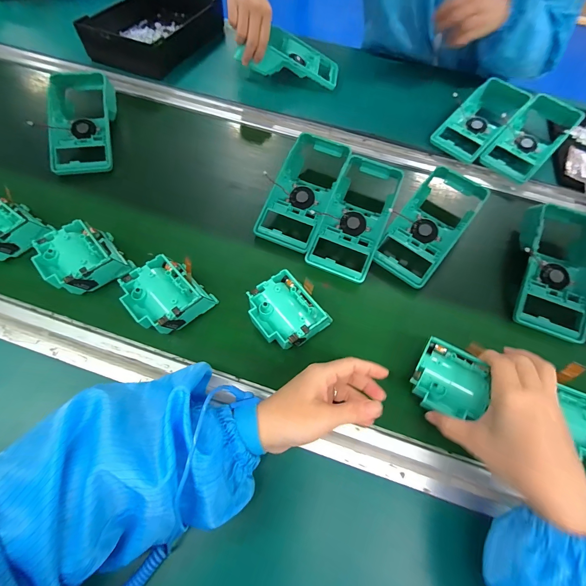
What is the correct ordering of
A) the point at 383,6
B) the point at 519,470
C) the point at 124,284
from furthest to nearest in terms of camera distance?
the point at 383,6
the point at 124,284
the point at 519,470

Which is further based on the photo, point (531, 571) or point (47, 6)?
point (47, 6)

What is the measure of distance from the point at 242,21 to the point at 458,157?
41.3 cm

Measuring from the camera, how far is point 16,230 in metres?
0.36

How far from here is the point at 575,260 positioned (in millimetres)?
418

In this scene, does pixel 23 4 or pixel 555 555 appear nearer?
pixel 555 555

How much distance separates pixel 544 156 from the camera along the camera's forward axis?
1.586 feet

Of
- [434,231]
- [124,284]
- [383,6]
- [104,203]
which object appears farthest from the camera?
[383,6]

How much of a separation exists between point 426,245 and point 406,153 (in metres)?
0.21

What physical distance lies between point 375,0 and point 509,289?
629 millimetres

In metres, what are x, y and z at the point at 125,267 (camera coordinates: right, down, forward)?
(-0.201, -0.030, 0.366)

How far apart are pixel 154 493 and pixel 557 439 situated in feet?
0.95

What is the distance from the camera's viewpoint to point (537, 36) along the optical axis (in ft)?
1.76

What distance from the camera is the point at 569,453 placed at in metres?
0.22

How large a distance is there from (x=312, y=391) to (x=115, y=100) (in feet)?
1.88

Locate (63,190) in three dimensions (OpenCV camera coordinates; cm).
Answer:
(-35.2, -15.7, 46.6)

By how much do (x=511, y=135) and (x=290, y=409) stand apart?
57.8cm

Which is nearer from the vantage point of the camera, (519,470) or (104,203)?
(519,470)

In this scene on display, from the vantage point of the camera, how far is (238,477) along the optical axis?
241 mm

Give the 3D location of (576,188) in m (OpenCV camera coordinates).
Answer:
(0.458, -0.168, 0.490)

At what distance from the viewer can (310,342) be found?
1.111 feet

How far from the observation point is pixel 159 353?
33.3 cm

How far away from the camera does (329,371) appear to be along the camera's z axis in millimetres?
272
